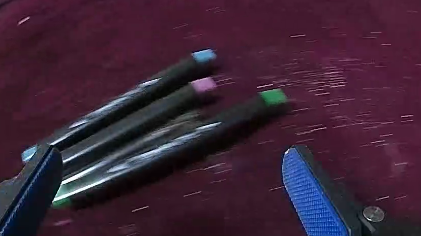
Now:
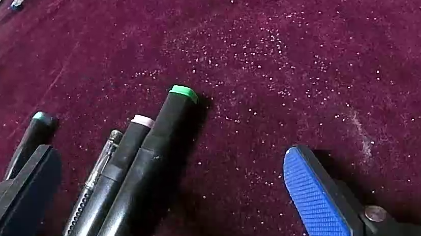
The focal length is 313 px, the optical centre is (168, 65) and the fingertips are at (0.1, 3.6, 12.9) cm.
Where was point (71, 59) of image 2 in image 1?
[128, 47]
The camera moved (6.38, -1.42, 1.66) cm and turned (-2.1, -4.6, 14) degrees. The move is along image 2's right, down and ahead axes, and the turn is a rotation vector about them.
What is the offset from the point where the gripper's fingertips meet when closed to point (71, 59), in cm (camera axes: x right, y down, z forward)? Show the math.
In image 1: (128, 47)
Lens distortion: small
Corrected for the turn = (128, 47) rotated by (2.1, 4.6, -14) degrees = (148, 43)
Shift in x = 148 - 71 = 77 px
Pixels from centre = 148 - 168 = -20 px
Depth = (focal length · move right - pixels from centre · move ahead) / shift = (313 · 6.38 - (-20) · 1.66) / 77 = (1996.94 - (-33.2)) / 77 = 2030.14 / 77 = 26.4 cm
Right of the camera ≈ -8.4 cm
Down from the camera ≈ -0.6 cm
Offset = (right, down, depth) - fingertips = (-8.4, -0.6, 26.4) - (0.1, 3.6, 12.9) = (-8.5, -4.2, 13.5) cm
If I closed now, would that point be between the fingertips? no
